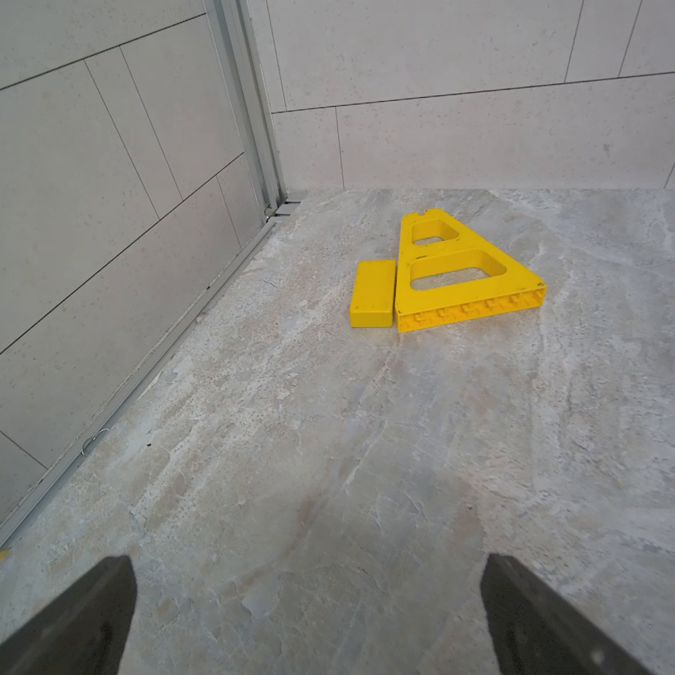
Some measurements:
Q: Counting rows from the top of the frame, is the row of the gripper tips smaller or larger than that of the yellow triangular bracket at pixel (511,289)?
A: larger
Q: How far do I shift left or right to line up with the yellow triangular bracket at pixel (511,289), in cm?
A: right: 13.0 cm
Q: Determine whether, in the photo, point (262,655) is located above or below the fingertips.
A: below
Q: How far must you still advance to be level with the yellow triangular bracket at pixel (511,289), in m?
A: ~0.172 m
